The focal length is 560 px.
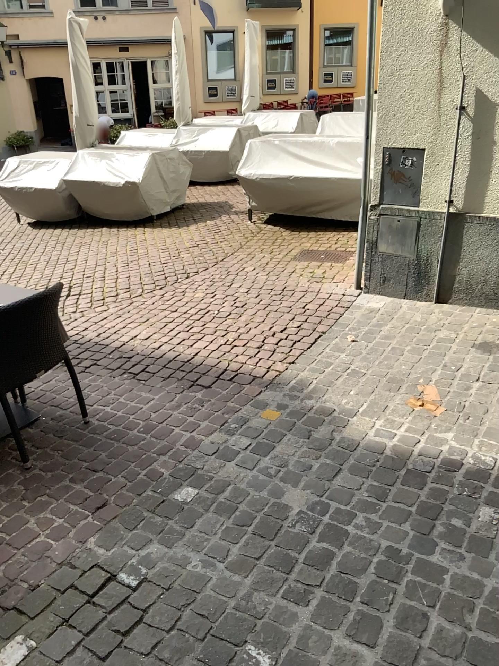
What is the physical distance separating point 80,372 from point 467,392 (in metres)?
2.34

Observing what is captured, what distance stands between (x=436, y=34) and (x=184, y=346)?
259cm

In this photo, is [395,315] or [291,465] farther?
[395,315]

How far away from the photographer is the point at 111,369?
359 cm

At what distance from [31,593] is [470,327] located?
301 centimetres

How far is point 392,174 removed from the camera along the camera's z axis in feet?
12.9

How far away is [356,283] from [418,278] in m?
0.53

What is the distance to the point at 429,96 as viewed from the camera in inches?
143

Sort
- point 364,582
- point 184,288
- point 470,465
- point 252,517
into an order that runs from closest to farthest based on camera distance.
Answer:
point 364,582, point 252,517, point 470,465, point 184,288

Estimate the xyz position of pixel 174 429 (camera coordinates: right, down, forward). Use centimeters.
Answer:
(-39, 54, 290)

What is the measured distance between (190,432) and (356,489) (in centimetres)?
93

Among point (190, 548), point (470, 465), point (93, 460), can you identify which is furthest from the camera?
point (93, 460)

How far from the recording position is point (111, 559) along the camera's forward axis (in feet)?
6.77

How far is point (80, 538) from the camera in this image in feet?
7.13

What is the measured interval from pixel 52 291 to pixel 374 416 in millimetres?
1737

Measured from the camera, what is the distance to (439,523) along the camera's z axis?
2145mm

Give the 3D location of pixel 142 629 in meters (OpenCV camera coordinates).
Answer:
(-0.34, 0.96, 1.76)

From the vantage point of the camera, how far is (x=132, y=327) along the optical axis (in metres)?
4.20

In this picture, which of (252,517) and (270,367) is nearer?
(252,517)

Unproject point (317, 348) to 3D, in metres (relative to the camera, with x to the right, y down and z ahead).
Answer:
(0.45, 0.15, 3.67)

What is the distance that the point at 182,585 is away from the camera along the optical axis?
1926 mm

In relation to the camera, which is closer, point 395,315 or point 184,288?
point 395,315

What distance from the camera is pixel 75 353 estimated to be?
3.82 meters
